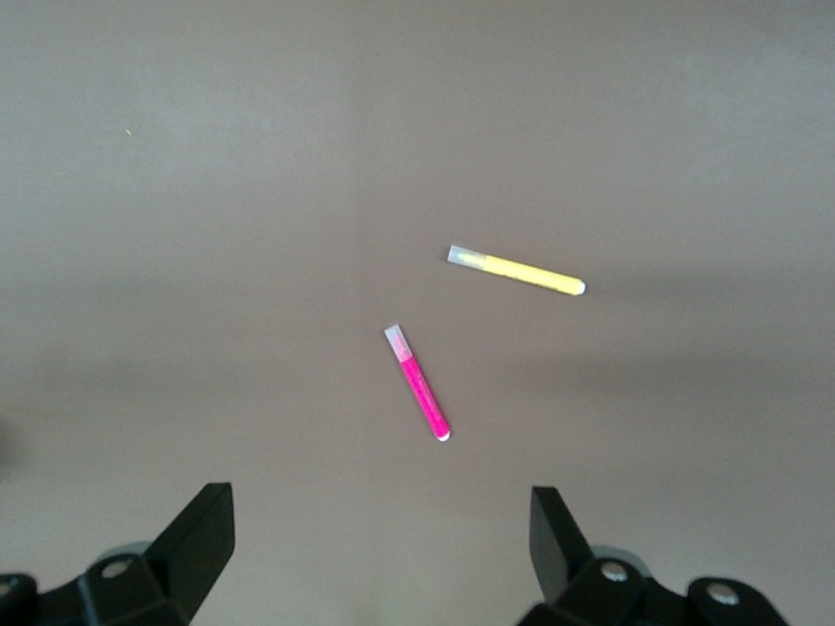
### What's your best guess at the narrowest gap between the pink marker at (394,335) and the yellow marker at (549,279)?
0.082 metres.

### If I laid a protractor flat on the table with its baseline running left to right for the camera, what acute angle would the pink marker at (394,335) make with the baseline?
64 degrees.

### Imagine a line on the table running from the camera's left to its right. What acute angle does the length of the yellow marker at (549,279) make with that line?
14 degrees.

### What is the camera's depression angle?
74 degrees.

